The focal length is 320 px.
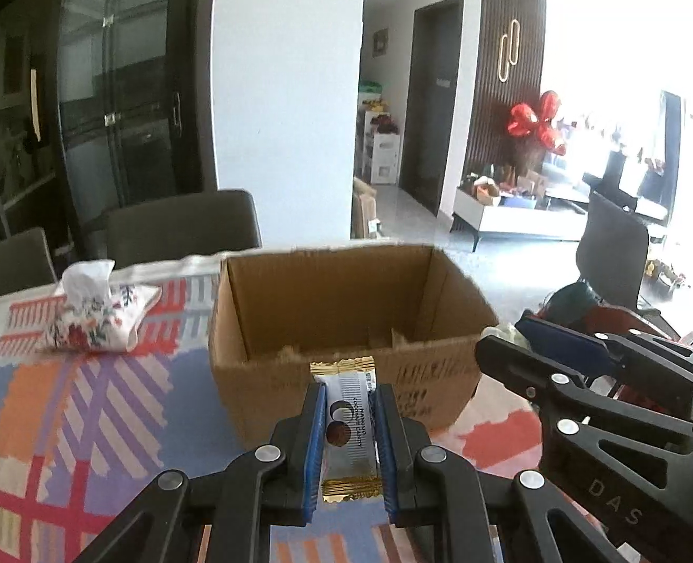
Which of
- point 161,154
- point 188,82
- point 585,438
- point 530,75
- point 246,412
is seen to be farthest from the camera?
point 530,75

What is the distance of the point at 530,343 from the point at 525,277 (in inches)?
88.90

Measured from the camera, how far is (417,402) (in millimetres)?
271

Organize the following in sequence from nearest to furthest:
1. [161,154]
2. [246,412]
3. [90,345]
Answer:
[246,412] → [90,345] → [161,154]

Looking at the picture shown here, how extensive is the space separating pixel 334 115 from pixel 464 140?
144.9 cm

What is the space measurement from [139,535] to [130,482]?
0.31 m

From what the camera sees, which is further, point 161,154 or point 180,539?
point 161,154

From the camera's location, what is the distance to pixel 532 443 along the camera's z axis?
0.30 meters

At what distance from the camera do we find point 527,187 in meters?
2.23

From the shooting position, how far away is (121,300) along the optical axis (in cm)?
40.2

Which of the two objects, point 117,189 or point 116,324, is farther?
point 117,189

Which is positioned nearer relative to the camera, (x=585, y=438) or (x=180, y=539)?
(x=180, y=539)

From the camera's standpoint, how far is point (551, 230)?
238.6 cm

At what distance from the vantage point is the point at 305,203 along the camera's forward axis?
1426 millimetres

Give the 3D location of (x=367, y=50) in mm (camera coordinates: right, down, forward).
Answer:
(284, -3305, 3740)

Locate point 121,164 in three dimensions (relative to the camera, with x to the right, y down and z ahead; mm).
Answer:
(-1033, -566, 1163)

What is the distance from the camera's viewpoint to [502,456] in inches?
11.31

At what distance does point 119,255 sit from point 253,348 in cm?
48.0

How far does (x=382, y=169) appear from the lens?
352.3 centimetres

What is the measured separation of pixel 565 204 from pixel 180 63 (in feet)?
10.04

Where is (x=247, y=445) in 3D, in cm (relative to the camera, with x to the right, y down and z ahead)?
(-9.5, 15.3, 26.6)

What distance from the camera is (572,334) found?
0.13m

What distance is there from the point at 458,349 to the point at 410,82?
3.50 meters
